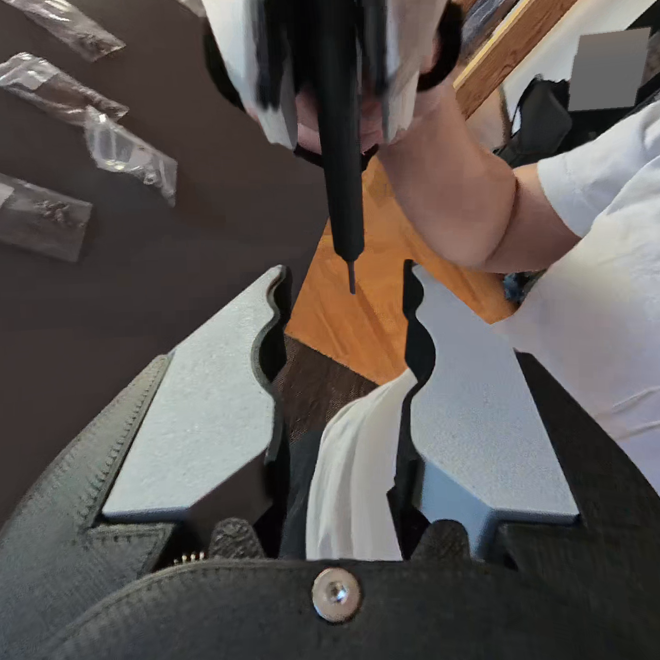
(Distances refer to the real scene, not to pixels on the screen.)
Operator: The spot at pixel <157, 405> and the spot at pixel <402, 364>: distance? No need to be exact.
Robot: about 71in
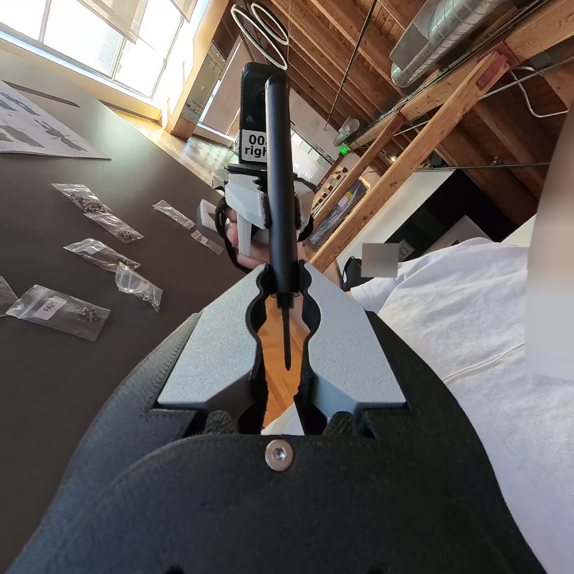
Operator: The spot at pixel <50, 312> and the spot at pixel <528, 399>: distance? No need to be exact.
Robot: about 15in
